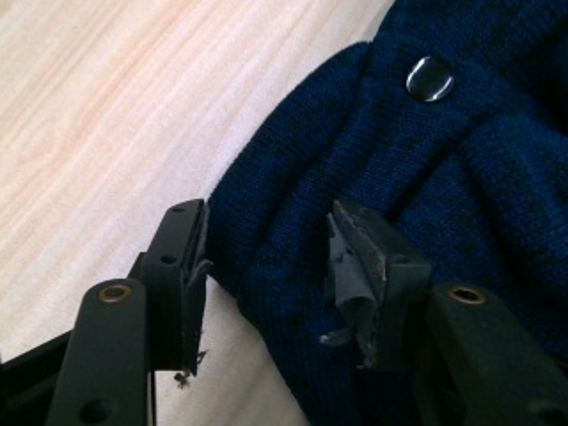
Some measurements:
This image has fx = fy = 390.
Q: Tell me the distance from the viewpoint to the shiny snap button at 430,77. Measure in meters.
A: It's 0.107 meters away.
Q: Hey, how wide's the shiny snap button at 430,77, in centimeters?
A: Around 1.2 centimeters across.
